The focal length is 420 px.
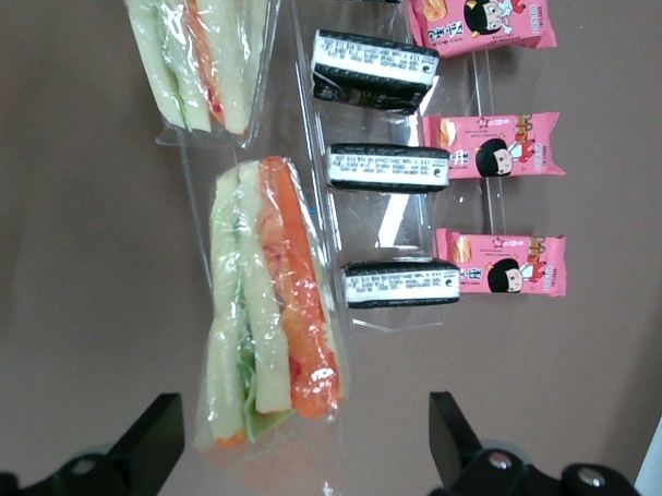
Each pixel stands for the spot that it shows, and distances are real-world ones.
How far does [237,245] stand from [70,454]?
35.9 cm

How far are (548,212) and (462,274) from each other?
136 millimetres

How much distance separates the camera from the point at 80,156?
37.8 centimetres

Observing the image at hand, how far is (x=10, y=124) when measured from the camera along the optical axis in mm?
372

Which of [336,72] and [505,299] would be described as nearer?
[336,72]

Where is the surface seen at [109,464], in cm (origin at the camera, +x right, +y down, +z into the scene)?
(-5.2, 5.1, 9.8)

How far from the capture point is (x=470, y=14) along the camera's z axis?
31.7 cm

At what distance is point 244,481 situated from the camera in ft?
1.38

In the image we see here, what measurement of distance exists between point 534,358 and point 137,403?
0.40 meters

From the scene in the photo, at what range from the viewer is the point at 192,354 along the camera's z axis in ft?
1.32

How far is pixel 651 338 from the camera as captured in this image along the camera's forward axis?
0.43 m

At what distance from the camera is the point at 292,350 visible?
16.6 cm

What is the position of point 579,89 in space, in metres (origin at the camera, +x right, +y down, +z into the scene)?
(0.237, -0.151, 0.396)

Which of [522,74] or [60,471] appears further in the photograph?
[522,74]

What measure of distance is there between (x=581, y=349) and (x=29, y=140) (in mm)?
565

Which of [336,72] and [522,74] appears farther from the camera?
[522,74]

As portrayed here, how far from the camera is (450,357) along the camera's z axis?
0.42m

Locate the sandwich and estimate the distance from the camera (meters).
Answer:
(267, 306), 0.175 meters
